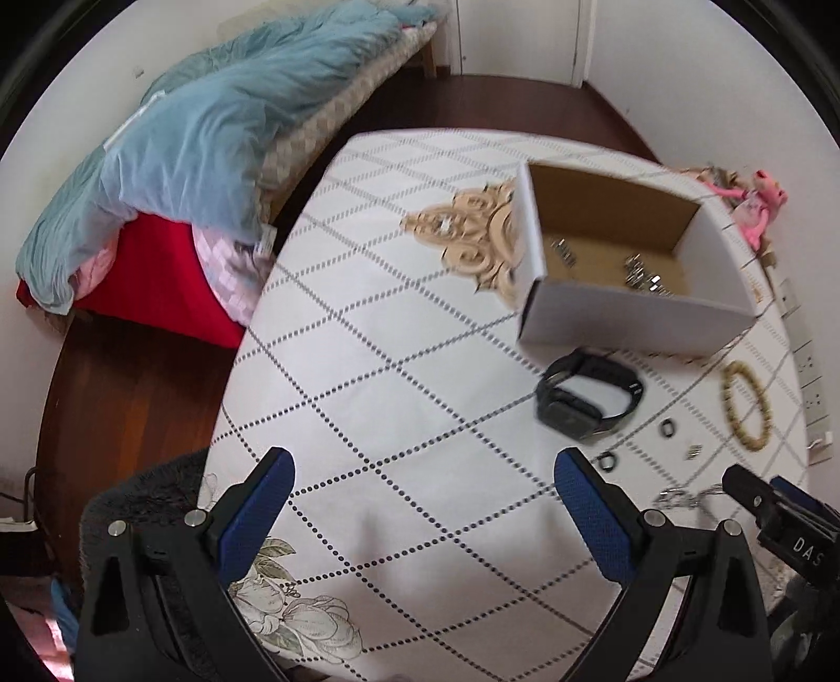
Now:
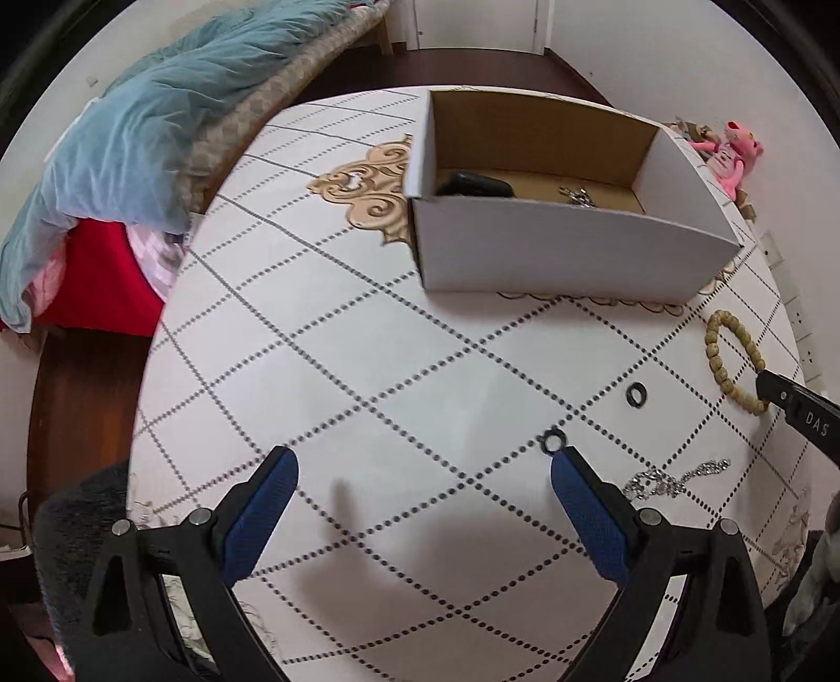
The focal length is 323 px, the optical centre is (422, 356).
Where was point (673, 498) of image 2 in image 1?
[689, 510]
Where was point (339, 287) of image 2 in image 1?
[441, 324]
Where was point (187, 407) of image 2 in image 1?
[285, 417]
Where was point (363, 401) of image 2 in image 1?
[465, 423]
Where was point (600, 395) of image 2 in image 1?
[641, 427]
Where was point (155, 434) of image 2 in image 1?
[245, 439]
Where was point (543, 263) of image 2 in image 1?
[611, 324]
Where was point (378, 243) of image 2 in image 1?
[473, 289]
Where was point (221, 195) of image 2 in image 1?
[308, 216]
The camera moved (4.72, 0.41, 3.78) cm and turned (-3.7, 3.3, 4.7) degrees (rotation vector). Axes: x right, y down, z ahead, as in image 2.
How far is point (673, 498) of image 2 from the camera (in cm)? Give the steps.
Same point in image 1: (689, 510)
Lens distortion: too large to triangulate
Depth ≈ 12.4 cm
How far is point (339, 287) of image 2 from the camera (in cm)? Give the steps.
Same point in image 1: (441, 324)
Lens distortion: small
Without the rotation = (441, 324) rotated by (3.7, -3.3, -4.7) degrees = (419, 302)
Parallax in x = 419 - 339 = 80 px
Pixels from centre = 419 - 422 = -3 px
Depth = (focal length · move right - pixels from centre · move ahead) / parallax = (323 · 4.72 - (-3) · 3.78) / 80 = (1524.56 - (-11.34)) / 80 = 1535.9 / 80 = 19.2 cm
